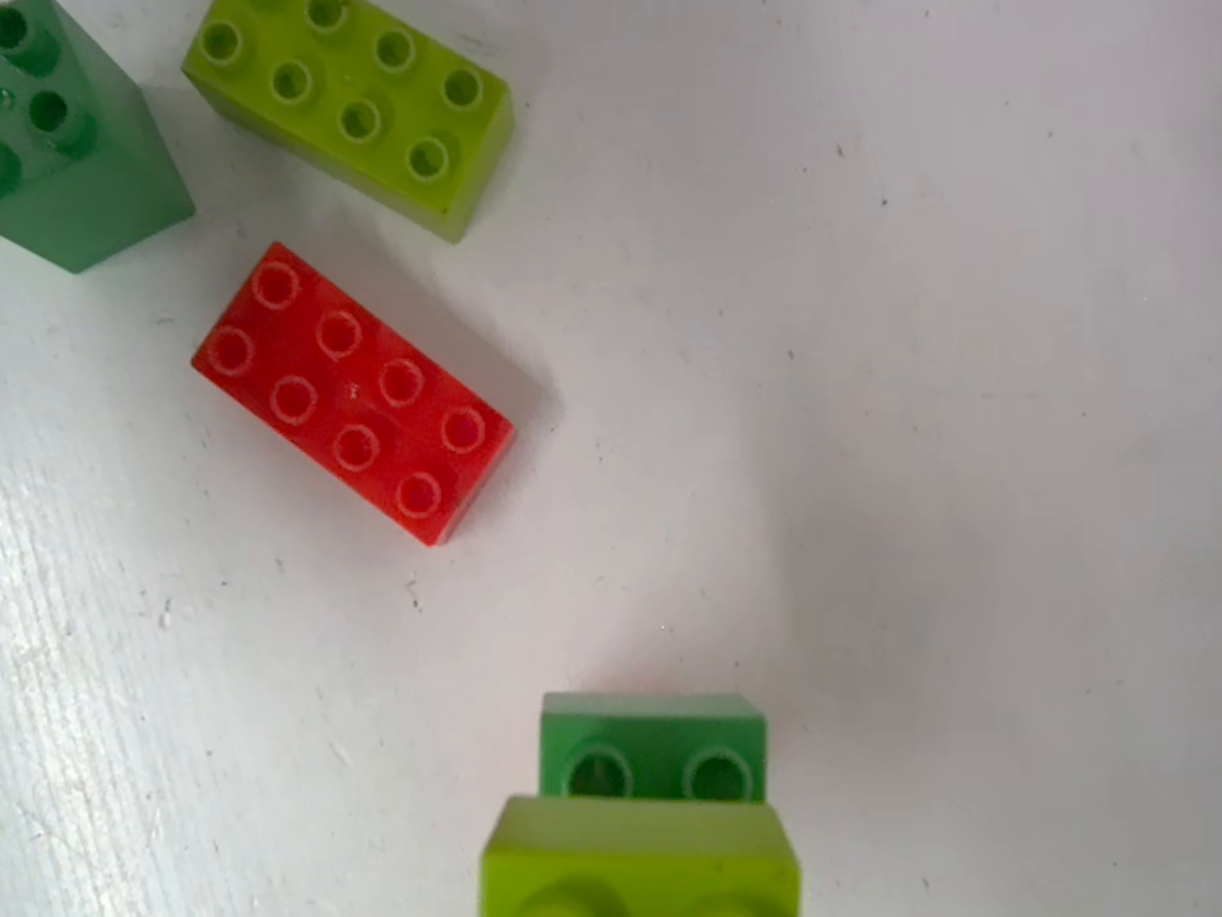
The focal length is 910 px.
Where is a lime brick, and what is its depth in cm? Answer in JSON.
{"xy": [328, 75], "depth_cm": 19.8}
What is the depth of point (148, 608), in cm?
21.4
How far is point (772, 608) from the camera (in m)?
0.22
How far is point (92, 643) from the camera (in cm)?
21.3
